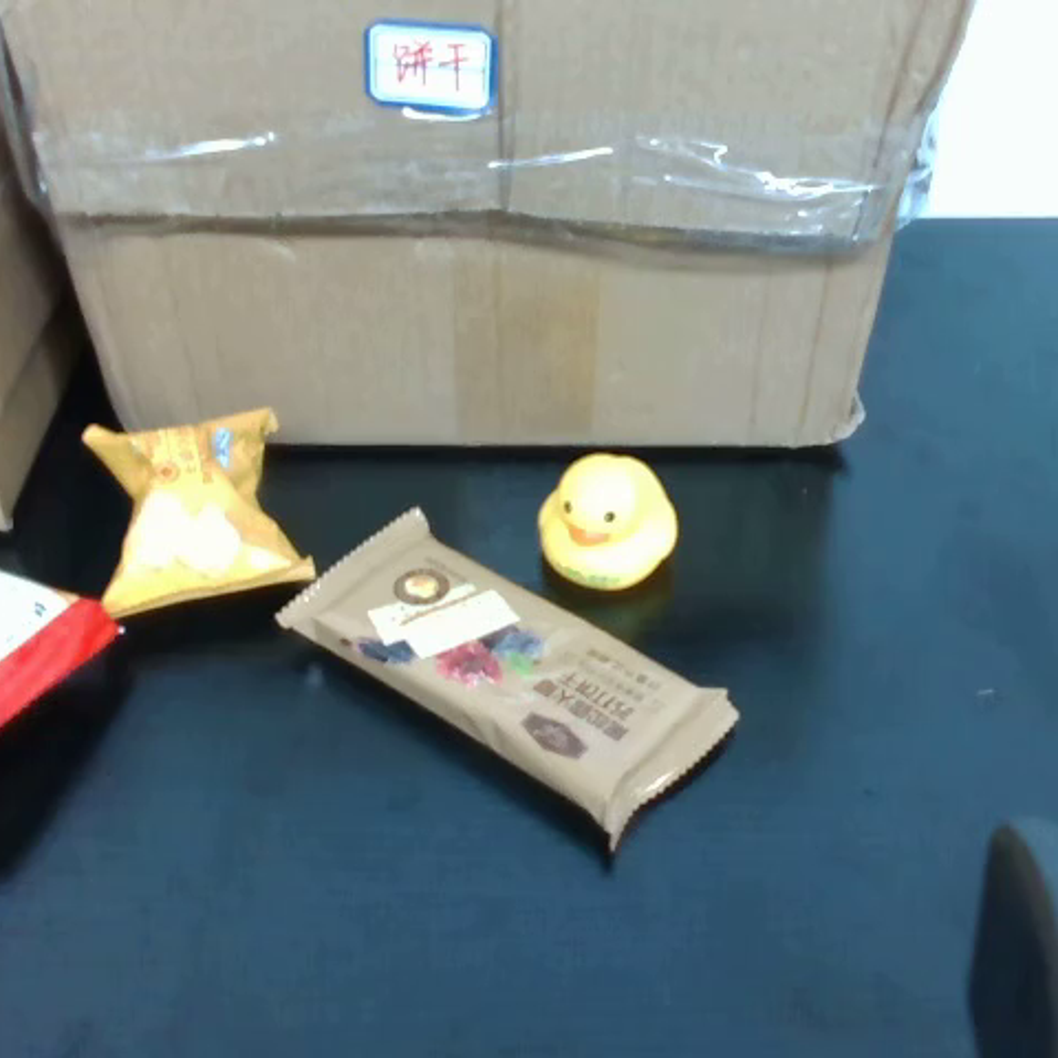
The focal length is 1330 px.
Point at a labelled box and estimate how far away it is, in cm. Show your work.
Position in the image: (486, 245)
Edge pixels: (51, 223), (898, 223)
Span in the image = 898 - 51 = 847 px
Physical span ≈ 27.6 cm
Distance = focal length × physical span / span in the image = 1330 × 27.6 / 847 = 43.3 cm
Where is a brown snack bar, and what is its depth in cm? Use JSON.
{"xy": [508, 673], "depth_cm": 40.4}
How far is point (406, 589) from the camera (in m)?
0.433
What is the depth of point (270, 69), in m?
0.400
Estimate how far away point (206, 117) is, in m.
0.411
